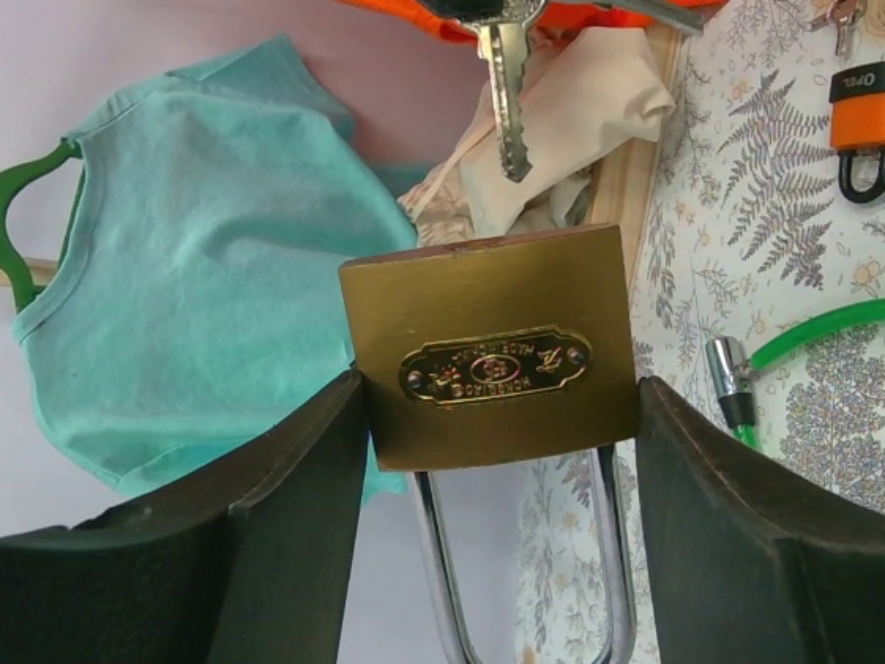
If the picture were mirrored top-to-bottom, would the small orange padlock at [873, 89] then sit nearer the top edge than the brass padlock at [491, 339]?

no

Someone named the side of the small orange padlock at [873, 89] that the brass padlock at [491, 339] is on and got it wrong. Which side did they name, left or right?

right

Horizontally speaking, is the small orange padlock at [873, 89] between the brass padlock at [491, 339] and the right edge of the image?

yes

